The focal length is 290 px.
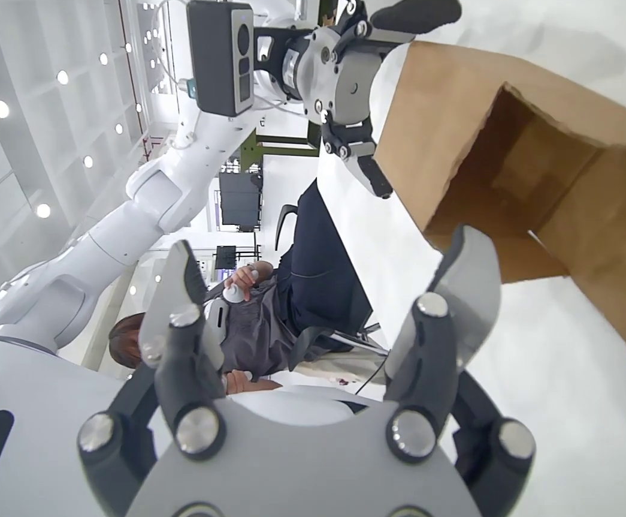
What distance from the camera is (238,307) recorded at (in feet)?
3.21

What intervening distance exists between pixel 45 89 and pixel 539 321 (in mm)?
6393

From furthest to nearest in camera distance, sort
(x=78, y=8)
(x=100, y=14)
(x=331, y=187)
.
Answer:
(x=100, y=14) → (x=78, y=8) → (x=331, y=187)

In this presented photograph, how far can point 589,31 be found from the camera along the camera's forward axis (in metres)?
0.12

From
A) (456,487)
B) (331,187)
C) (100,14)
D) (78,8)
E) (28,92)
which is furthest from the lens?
(100,14)

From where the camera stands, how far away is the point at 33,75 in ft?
12.43

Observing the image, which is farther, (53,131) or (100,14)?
(100,14)

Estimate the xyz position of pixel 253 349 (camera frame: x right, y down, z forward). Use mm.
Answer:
(-192, 284, 913)

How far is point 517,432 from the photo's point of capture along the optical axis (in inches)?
2.61

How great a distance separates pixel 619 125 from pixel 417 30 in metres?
0.13

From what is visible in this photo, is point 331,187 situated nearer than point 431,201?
No

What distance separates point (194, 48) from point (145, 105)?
811.0cm

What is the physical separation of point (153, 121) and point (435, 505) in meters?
8.36

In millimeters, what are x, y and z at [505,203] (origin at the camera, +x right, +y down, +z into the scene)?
(134, -38, 191)

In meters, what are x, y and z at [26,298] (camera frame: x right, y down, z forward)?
(-0.429, 0.061, 0.410)

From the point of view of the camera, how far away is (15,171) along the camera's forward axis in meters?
3.80

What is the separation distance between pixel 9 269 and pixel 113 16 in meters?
5.32

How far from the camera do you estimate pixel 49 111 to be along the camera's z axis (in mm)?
4162

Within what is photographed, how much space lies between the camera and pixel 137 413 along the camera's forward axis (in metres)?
0.07

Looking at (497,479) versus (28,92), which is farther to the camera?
(28,92)

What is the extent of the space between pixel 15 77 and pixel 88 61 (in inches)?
66.48

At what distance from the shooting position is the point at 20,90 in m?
3.63

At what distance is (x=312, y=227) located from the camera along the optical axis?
71.9 cm
